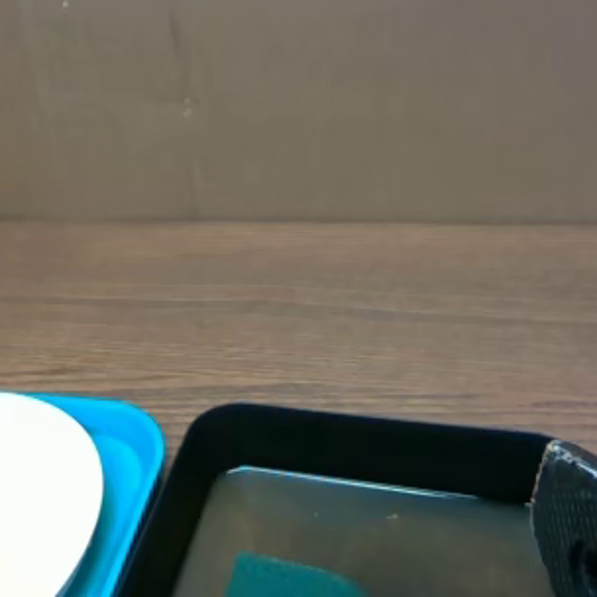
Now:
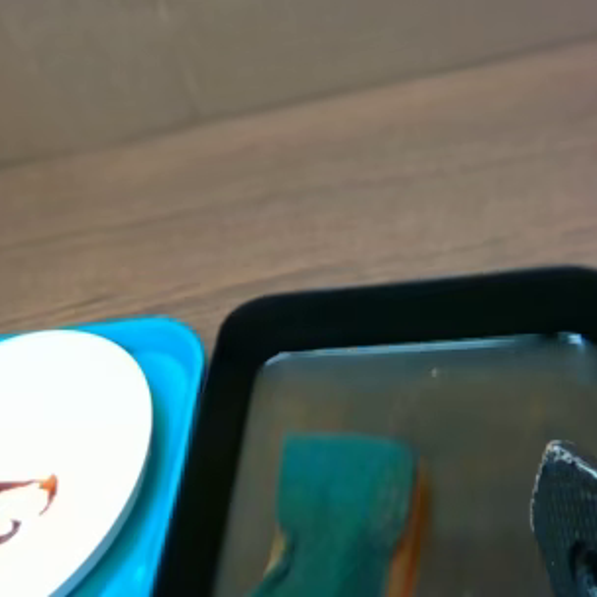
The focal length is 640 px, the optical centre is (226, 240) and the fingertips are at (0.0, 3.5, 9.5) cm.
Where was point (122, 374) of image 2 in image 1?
[77, 453]
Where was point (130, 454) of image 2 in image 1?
[71, 541]
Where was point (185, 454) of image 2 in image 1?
[129, 553]
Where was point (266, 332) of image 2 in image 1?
[232, 441]
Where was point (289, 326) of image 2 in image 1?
[257, 439]
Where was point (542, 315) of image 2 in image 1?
[507, 480]
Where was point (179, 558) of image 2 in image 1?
out of view
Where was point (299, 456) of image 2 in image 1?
[249, 577]
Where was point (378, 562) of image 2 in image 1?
out of view
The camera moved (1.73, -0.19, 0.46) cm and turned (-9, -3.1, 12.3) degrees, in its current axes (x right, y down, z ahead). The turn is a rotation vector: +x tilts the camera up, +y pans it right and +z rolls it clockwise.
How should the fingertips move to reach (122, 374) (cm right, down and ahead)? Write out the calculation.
Same point in image 1: (77, 453)
Lens distortion: small
Without the rotation = (77, 453) rotated by (9, 3.1, -12.3) degrees = (154, 367)
Shift in x = 154 - 122 = 32 px
Pixels from centre = 154 - 226 = -72 px
Depth = (focal length · move right - pixels from centre · move ahead) / shift = (640 · 1.73 - (-72) · 0.46) / 32 = (1107.2 - (-33.12)) / 32 = 1140.32 / 32 = 35.6 cm
Right of the camera = (x - centre x) · depth / focal length = (122 - 226) · 35.6 / 640 = -5.8 cm
Down from the camera = (y - centre y) · depth / focal length = (374 - 240) · 35.6 / 640 = 7.5 cm
From the fingertips = (right, down, depth) - fingertips = (-5.8, 7.5, 35.6) - (0.0, 3.5, 9.5) = (-5.8, 4.0, 26.1) cm
Would the fingertips close on that exact spot? no
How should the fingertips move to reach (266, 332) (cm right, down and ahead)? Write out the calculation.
Same point in image 1: (232, 441)
Lens distortion: small
Without the rotation = (232, 441) rotated by (9, 3.1, -12.3) degrees = (297, 327)
Shift in x = 297 - 266 = 31 px
Pixels from centre = 297 - 226 = 71 px
Depth = (focal length · move right - pixels from centre · move ahead) / shift = (640 · 1.73 - 71 · 0.46) / 31 = (1107.2 - 32.66) / 31 = 1074.54 / 31 = 34.7 cm
Right of the camera = (x - centre x) · depth / focal length = (266 - 226) · 34.7 / 640 = 2.2 cm
Down from the camera = (y - centre y) · depth / focal length = (332 - 240) · 34.7 / 640 = 5.0 cm
From the fingertips = (right, down, depth) - fingertips = (2.2, 5.0, 34.7) - (0.0, 3.5, 9.5) = (2.2, 1.5, 25.2) cm
Would the fingertips close on that exact spot? no
